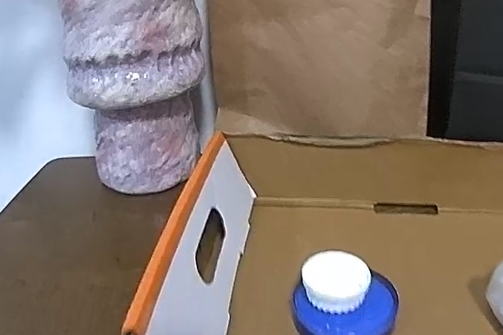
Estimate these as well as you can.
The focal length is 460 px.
Q1. Would you say the ribbed white cap at (337, 278) is wider than 4 inches?
a) No b) Yes
A1. a

Q2. please estimate depth for the cardboard box at (432, 215)
a) 7.1 inches b) 15.3 inches c) 33.2 inches
A2. b

Q3. How far apart, point to point, are the ribbed white cap at (337, 278) and the cardboard box at (432, 215)?
a) 19.0 inches b) 6.3 inches c) 10.9 inches
A3. b

